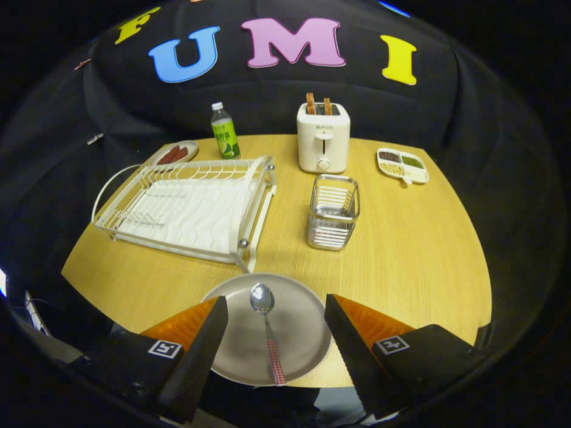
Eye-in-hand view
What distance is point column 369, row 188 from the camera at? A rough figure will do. 43 centimetres
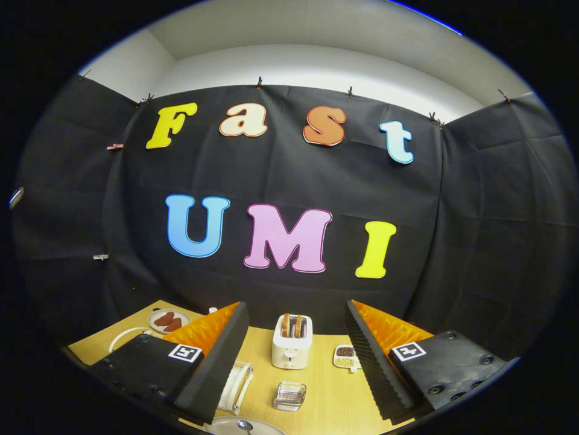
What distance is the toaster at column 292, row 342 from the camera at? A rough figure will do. 46 centimetres
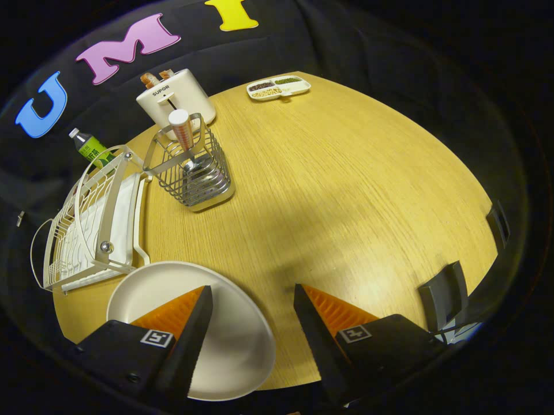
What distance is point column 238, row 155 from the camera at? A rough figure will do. 27 centimetres
